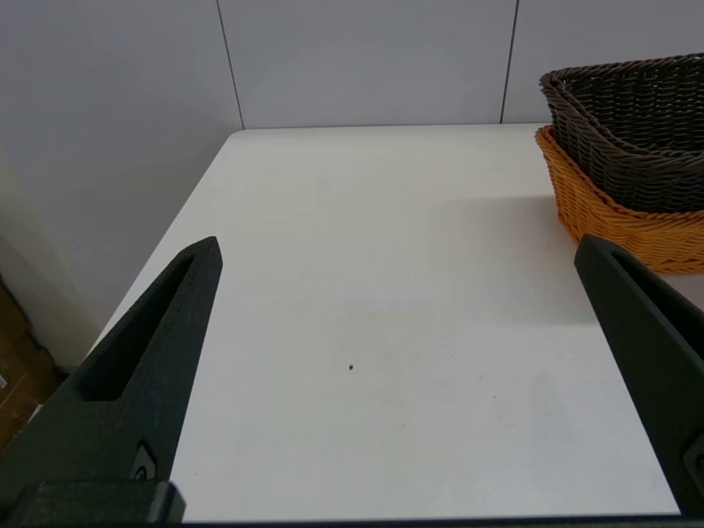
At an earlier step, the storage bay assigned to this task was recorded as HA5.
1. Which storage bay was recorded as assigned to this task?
Storage bay HA5
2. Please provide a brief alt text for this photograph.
Gripper view of wicker baskets at right
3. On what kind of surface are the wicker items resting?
They are resting on a plain white tabletop.
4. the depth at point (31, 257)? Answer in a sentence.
Point (31, 257) sits about 86.4 centimeters away.
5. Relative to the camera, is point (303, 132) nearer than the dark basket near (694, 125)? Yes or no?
no
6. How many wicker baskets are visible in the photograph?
There are two wicker baskets visible.
